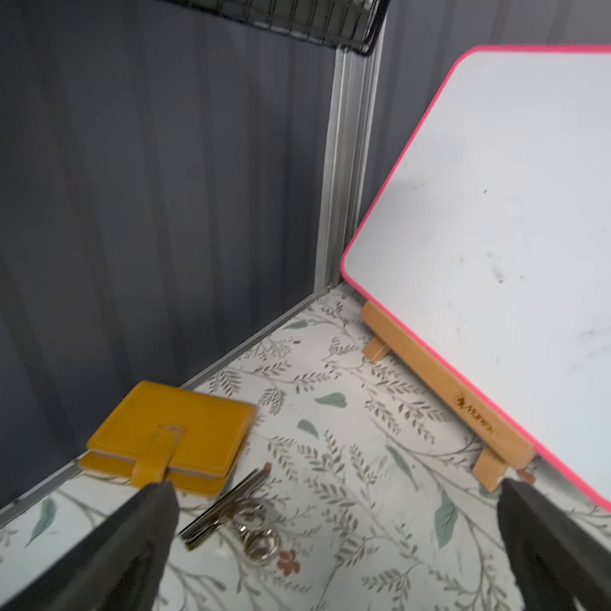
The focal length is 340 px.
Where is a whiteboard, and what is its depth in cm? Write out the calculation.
Position in the image: (584, 264)
Edges: (581, 47), (581, 490)
Apparent size = 490 − 47 = 443 px
True size ≈ 33.3 cm
Distance = focal length × true size / apparent size = 340 × 33.3 / 443 = 25.6 cm
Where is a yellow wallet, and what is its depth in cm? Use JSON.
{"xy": [172, 438], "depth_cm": 25.8}
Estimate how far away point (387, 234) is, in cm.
39.9
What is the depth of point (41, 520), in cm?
22.4
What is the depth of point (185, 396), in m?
0.296
